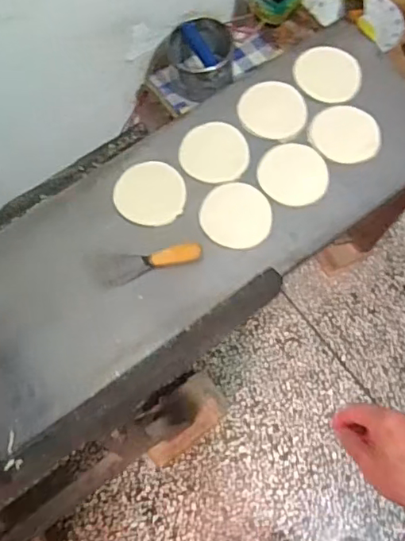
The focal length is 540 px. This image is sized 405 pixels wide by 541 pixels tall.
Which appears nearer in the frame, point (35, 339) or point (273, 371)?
point (35, 339)

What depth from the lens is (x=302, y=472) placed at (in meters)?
1.31

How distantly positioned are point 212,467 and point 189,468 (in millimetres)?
59

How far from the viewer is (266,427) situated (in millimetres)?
1355

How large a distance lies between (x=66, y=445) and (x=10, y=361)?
0.15m

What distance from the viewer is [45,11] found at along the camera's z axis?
106.5 cm

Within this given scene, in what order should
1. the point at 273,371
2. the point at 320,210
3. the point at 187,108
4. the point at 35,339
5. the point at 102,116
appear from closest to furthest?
the point at 35,339, the point at 320,210, the point at 187,108, the point at 102,116, the point at 273,371

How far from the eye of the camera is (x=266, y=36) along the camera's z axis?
3.580ft

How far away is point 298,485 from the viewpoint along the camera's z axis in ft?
4.26

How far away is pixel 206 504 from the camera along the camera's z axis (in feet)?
4.19

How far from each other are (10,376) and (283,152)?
1.900ft

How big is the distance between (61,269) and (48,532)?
74.9cm

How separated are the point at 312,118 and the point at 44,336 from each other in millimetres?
589

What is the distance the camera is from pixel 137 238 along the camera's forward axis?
2.901 feet

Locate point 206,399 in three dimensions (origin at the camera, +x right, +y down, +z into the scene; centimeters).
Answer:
(0.9, 31.5, 126.9)

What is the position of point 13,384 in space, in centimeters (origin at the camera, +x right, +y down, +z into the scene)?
(-28.1, 17.3, 79.8)

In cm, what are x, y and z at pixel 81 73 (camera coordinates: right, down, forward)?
(-24.7, -39.9, 115.4)

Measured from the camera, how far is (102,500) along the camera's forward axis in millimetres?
1284

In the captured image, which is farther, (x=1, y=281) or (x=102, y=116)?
(x=102, y=116)

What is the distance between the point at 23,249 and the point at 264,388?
2.566 feet

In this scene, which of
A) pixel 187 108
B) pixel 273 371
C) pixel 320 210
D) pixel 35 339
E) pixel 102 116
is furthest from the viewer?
pixel 273 371

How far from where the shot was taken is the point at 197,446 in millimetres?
1334

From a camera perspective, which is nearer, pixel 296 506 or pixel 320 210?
pixel 320 210
